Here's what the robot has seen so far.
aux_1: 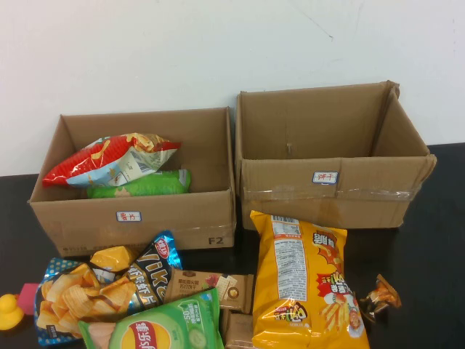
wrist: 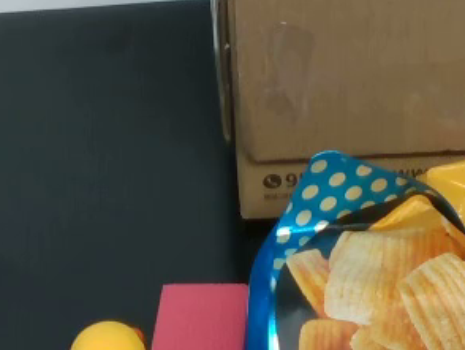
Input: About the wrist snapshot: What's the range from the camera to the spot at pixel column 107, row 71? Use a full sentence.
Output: Along the camera's viewing axis, the spot at pixel column 107, row 71 is 61.4 cm out.
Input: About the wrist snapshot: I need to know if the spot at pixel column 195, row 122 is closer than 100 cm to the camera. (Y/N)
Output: Y
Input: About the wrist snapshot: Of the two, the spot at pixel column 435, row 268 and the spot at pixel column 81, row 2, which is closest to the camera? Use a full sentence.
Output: Comparing the spot at pixel column 435, row 268 with the spot at pixel column 81, row 2, the nearer to the camera is the spot at pixel column 435, row 268.
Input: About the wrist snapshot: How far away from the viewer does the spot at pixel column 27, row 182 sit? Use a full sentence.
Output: The camera sees the spot at pixel column 27, row 182 at a depth of 53.3 cm.
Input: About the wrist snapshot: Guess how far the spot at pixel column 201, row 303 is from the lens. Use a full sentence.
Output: The camera depth at the spot at pixel column 201, row 303 is 39.6 cm.
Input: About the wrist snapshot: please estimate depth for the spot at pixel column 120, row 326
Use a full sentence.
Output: The distance from the camera to the spot at pixel column 120, row 326 is 39.9 cm.
